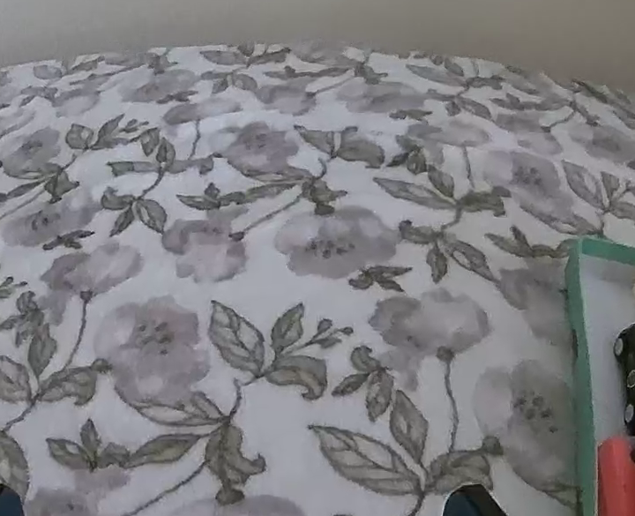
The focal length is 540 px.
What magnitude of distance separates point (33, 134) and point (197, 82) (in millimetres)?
169

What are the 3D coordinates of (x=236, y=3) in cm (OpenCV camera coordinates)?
(-8.0, -29.1, 56.1)

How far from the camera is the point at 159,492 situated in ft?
0.774

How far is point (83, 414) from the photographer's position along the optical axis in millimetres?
264

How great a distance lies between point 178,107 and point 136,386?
0.955 ft

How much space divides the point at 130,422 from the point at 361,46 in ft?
1.567

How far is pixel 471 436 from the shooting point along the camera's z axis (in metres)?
0.260

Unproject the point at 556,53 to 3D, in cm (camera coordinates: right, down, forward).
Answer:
(28.1, -24.2, 55.6)

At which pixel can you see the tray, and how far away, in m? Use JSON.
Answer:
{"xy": [580, 352], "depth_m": 0.272}

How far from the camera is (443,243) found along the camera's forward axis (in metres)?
0.353

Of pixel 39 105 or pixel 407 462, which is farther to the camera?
pixel 39 105

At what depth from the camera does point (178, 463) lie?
24.7cm

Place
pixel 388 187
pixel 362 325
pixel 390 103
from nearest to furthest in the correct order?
pixel 362 325
pixel 388 187
pixel 390 103

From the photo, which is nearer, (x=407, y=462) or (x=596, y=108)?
(x=407, y=462)

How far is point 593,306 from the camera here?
1.037 feet

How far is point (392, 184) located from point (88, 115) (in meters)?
0.294

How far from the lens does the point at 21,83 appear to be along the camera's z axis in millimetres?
549

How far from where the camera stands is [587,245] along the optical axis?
1.046 feet
